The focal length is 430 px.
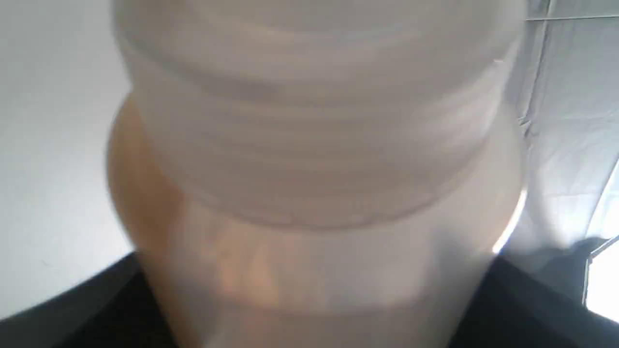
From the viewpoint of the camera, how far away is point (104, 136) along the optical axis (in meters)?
0.308

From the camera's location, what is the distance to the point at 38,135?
0.258 m

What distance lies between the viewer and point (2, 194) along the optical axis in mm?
241

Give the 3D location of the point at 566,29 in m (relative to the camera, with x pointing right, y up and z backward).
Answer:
(0.616, 0.323, -1.045)

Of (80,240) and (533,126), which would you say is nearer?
(80,240)

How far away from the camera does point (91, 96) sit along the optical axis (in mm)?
292

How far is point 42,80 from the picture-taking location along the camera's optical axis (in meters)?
0.255

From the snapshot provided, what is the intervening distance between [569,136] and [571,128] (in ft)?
0.068

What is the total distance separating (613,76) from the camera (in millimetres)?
1075

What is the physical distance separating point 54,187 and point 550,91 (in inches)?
45.52

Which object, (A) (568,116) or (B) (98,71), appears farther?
(A) (568,116)

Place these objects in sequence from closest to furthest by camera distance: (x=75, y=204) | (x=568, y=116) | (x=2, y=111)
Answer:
(x=2, y=111)
(x=75, y=204)
(x=568, y=116)

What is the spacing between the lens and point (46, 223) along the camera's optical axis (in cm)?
27.1

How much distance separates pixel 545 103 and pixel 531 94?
0.138 feet

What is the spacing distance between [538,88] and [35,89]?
114.7 centimetres

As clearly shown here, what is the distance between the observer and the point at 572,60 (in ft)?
3.517

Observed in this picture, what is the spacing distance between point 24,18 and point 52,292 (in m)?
0.170

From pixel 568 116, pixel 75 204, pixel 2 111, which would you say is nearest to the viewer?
pixel 2 111

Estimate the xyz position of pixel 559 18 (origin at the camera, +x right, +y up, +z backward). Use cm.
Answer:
(59.6, 34.6, -103.8)

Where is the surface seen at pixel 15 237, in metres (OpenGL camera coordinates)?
(-0.170, -0.043, -0.252)

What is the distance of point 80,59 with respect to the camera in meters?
0.279

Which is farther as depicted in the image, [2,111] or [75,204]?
[75,204]

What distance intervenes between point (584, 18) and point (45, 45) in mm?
1152
